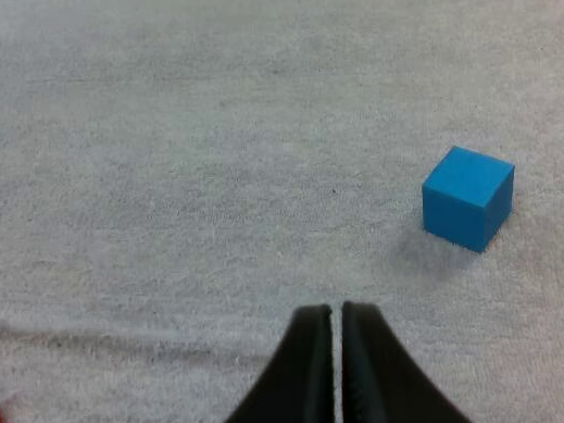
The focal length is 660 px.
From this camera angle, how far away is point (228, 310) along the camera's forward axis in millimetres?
384

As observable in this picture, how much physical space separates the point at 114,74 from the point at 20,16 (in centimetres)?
17.2

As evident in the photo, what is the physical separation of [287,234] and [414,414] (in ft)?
1.118

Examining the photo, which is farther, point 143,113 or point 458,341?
point 143,113

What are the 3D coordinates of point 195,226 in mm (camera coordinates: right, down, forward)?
(-57, 10, 435)

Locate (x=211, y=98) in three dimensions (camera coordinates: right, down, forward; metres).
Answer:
(-0.056, -0.091, 0.531)

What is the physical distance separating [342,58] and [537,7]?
16.9cm

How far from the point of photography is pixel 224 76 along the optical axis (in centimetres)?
54.9

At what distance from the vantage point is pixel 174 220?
0.442 metres

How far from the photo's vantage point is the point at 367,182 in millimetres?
439

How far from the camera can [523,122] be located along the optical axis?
45.6 cm

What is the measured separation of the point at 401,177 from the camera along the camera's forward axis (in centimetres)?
43.8

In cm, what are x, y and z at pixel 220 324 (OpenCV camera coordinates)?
(-3.5, 6.4, 37.8)

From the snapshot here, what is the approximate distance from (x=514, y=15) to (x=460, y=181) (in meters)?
0.242

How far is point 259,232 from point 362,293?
8.2 centimetres

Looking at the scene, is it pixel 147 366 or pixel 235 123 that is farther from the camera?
pixel 235 123

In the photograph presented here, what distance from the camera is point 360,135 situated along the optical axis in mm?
473

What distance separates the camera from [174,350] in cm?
37.1

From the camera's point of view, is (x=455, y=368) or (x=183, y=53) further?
(x=183, y=53)

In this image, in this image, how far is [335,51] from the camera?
0.551 meters

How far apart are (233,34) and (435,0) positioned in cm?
18.1
